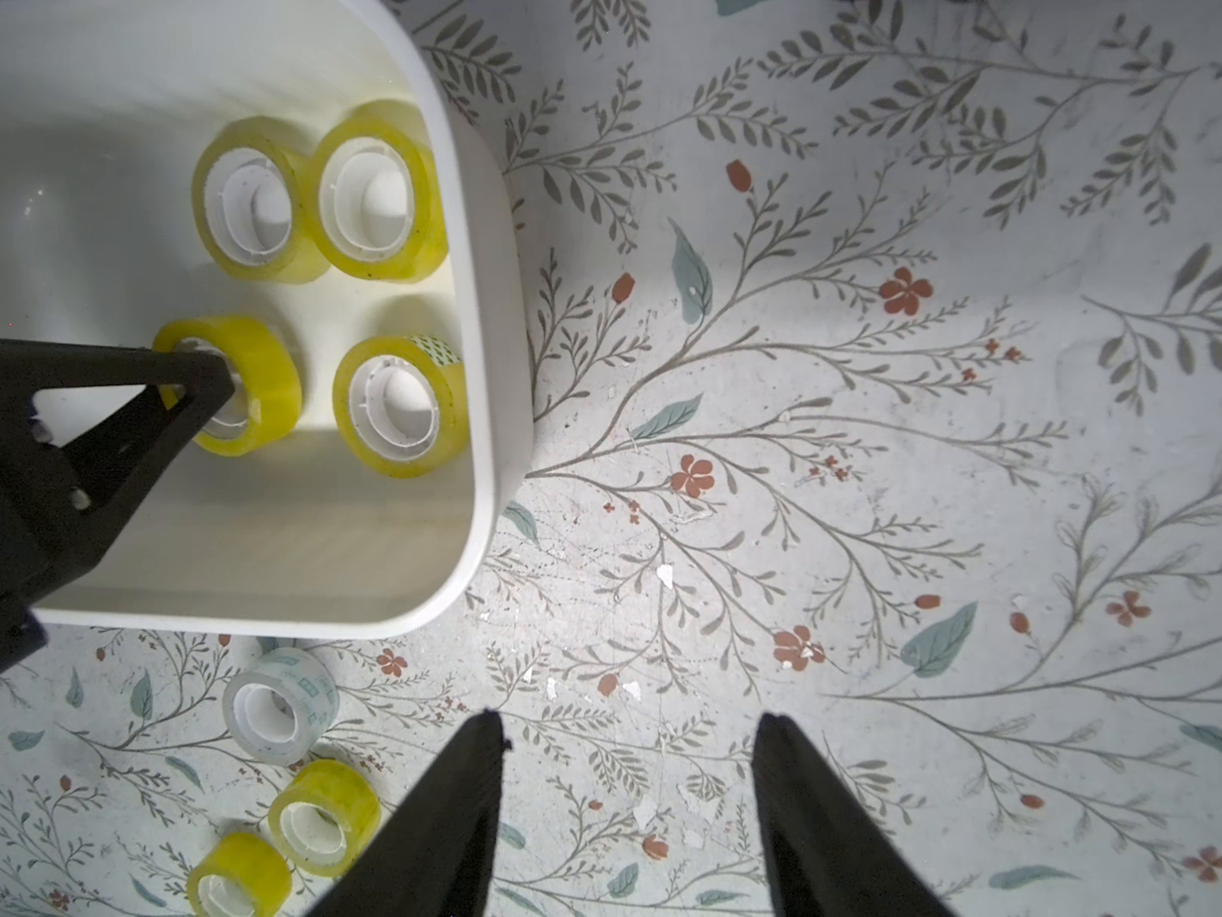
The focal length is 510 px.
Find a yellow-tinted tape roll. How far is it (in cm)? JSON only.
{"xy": [328, 807], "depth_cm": 24.5}
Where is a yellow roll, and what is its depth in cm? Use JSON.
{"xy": [399, 393], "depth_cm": 20.4}
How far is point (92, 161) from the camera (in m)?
0.205
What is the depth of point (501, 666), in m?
0.229
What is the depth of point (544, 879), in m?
0.252
